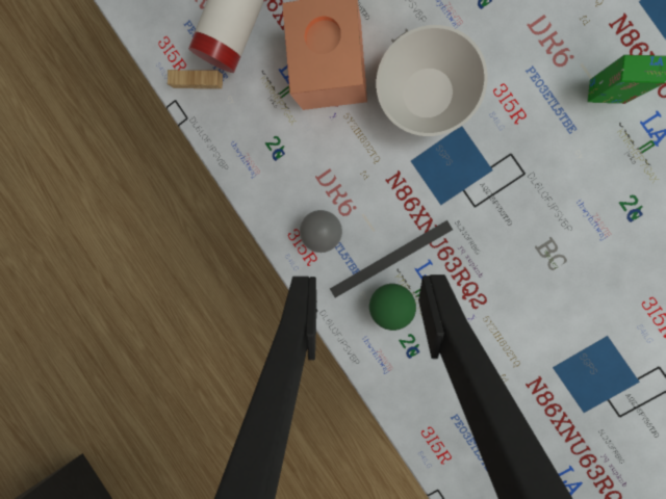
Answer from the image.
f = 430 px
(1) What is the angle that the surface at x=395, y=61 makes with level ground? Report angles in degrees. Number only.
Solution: 59
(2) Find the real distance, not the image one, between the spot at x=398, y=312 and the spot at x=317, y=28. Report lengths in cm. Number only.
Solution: 25.1
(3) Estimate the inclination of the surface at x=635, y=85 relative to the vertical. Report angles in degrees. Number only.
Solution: 2
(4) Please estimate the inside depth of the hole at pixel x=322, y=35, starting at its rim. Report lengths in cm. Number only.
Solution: 0.7
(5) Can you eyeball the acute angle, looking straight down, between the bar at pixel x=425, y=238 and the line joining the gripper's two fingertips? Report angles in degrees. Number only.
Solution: 31
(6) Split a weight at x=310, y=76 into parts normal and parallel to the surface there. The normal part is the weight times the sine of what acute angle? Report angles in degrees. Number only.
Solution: 90
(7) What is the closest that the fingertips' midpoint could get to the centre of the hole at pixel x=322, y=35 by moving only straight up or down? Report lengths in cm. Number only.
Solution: 18.1
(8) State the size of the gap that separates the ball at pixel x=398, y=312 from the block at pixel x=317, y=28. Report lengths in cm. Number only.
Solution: 17.0
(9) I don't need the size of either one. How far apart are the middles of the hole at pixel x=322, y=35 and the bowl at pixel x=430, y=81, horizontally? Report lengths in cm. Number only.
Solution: 9.7
